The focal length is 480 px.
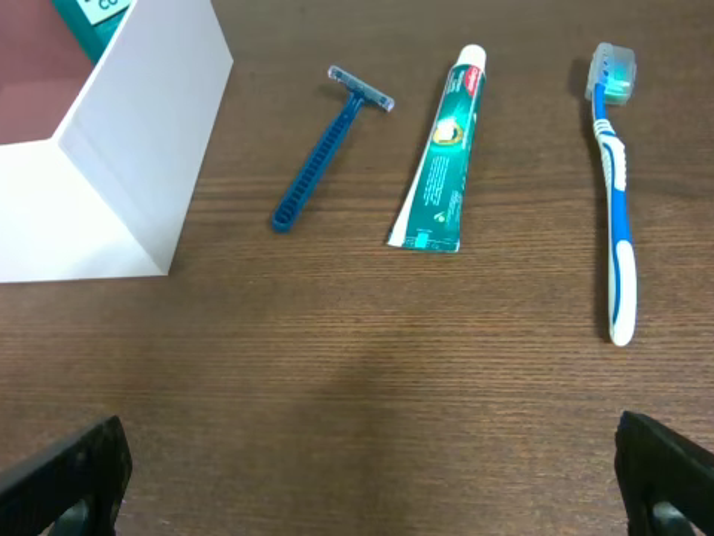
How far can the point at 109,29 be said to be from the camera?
282mm

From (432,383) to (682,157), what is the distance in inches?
7.17

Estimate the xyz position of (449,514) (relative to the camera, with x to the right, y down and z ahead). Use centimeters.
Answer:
(3.4, 9.0, 17.5)

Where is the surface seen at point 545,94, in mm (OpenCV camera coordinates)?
(115, -106, 293)

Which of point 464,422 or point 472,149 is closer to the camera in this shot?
point 464,422

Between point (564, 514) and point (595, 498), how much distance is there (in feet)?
0.042

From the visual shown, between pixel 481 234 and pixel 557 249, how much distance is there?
1.43 inches

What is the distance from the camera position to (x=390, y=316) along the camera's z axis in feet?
0.732

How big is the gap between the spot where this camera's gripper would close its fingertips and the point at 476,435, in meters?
0.109

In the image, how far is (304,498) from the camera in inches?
7.28

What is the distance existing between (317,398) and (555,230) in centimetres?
14.0

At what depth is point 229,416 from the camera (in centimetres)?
20.7

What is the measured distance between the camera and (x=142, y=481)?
19.7cm

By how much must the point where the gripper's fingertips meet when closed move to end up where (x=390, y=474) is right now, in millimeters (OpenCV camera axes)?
(12, 45, 91)

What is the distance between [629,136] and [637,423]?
0.226 metres

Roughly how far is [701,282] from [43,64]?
44.5 centimetres

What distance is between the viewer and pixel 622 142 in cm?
26.3

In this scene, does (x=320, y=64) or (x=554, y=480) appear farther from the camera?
(x=320, y=64)

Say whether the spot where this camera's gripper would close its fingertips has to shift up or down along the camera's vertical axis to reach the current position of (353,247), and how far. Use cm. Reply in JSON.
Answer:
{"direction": "up", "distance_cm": 4.5}

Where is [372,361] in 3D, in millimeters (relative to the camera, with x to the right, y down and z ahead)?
(7, 41, 212)

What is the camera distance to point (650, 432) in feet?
0.274

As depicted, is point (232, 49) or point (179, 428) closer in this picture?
point (179, 428)

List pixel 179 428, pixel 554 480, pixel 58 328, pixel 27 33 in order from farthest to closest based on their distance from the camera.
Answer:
pixel 27 33
pixel 58 328
pixel 179 428
pixel 554 480

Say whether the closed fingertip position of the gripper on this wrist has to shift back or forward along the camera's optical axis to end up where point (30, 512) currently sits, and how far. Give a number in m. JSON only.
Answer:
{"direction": "back", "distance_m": 0.026}

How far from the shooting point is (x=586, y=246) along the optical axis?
9.02 inches

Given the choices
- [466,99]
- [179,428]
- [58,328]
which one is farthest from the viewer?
[466,99]

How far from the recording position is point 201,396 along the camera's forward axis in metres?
0.215
